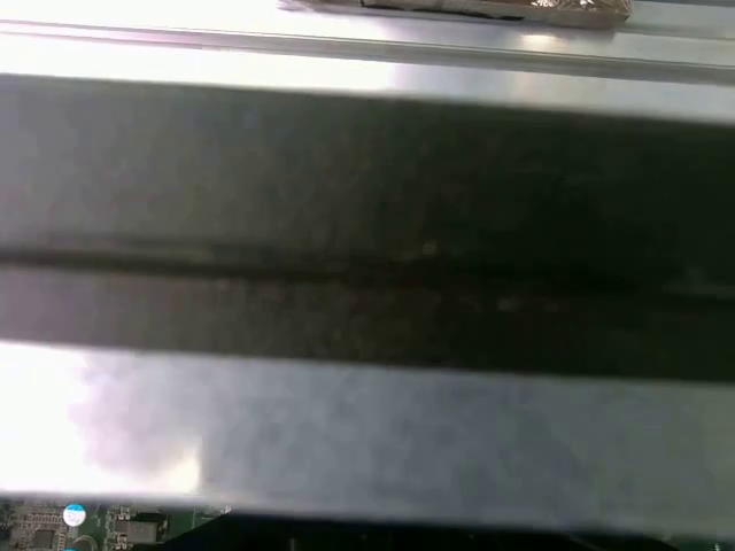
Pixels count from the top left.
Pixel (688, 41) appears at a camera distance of 21 centimeters.
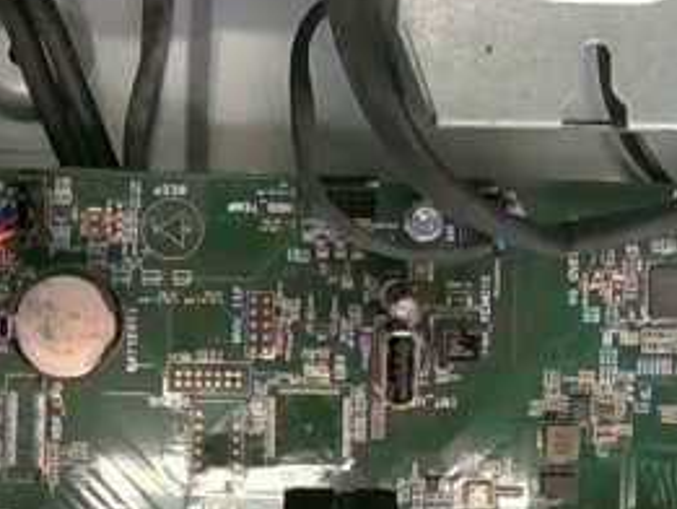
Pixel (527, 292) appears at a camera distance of 21 centimeters.
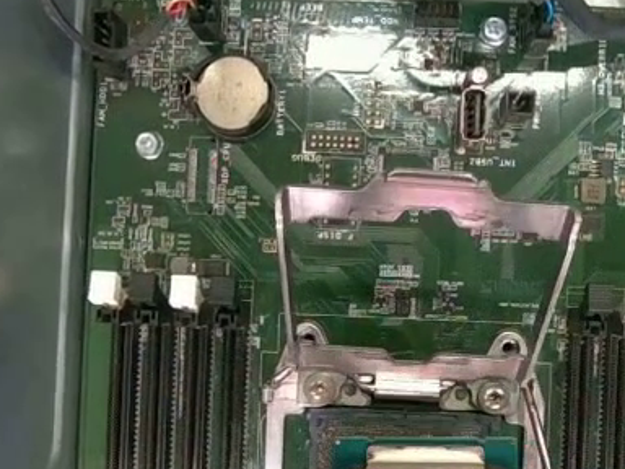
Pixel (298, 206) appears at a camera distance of 18 centimeters.
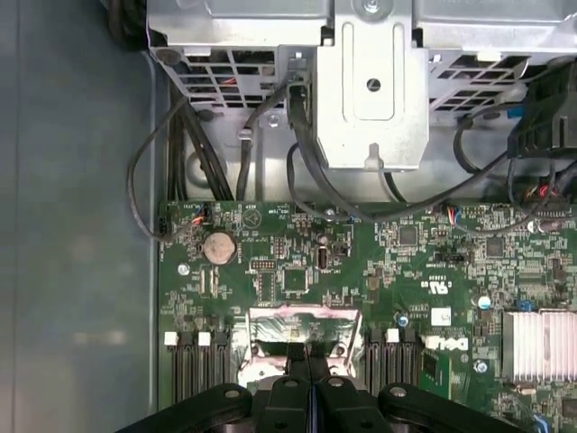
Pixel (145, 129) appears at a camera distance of 22 centimeters.
